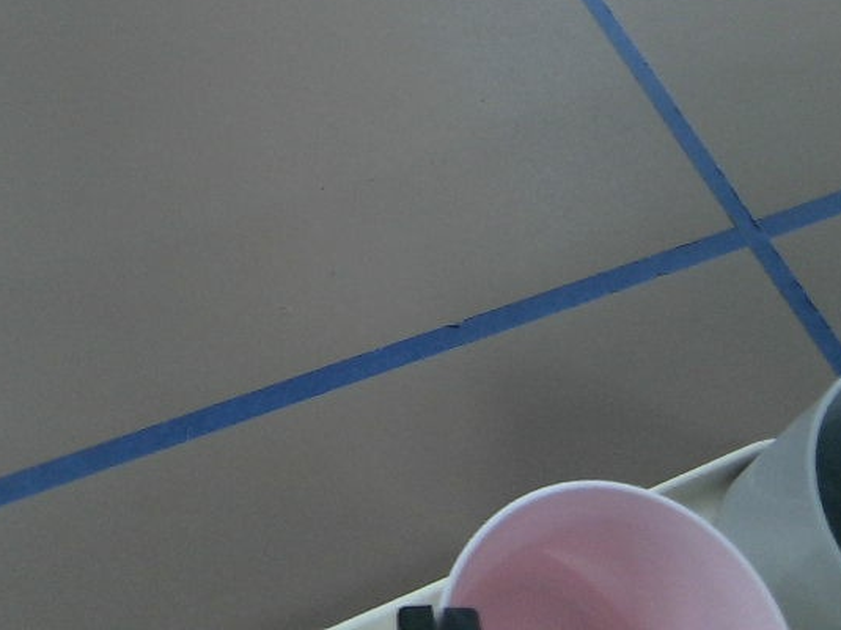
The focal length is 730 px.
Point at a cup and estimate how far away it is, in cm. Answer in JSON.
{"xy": [583, 555], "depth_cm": 20.6}
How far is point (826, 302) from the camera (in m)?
0.29
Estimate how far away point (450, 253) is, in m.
0.30
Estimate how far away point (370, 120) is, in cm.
33.3
